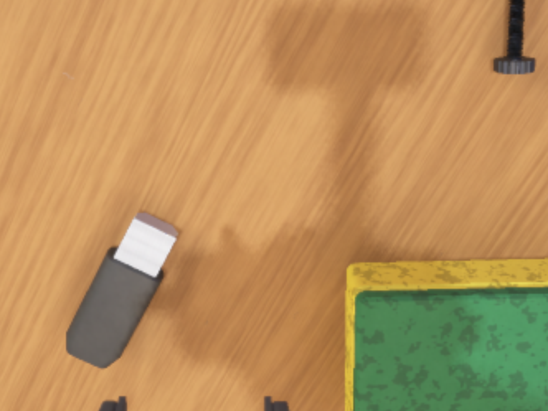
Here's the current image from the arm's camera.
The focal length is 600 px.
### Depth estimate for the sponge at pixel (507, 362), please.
208 millimetres

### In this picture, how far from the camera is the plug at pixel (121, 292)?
211 millimetres

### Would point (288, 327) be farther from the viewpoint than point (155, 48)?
yes

